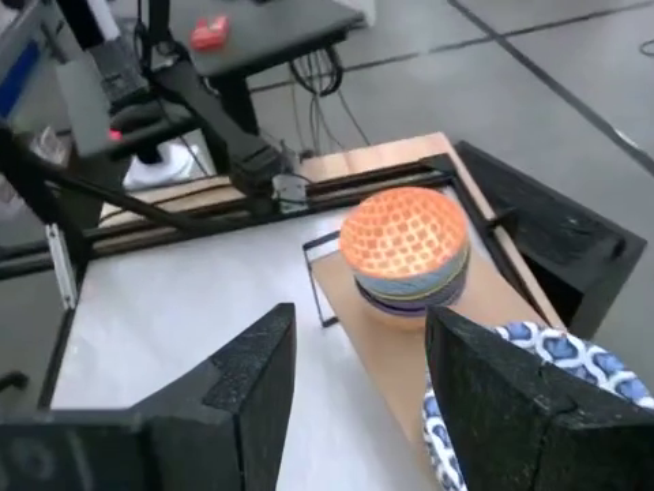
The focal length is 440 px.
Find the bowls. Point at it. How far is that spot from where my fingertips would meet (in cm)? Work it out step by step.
Where the fingertips would meet: at (360, 322), depth ~ 10.9 cm
Bowls: at (405, 246), depth ~ 41.1 cm
Ahead = object depth - fingertip depth = 41.1 - 10.9 = 30.2 cm
Right of the fingertips ~ 7.1 cm
Down from the fingertips ~ -2.0 cm
Total distance = sqrt(ahead**2 + right**2 + down**2) = sqrt(30.2**2 + 7.1**2 + (-2.0)**2) = 31.1 cm
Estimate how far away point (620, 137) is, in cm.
218.0
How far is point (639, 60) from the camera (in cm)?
258.8
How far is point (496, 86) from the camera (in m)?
2.644
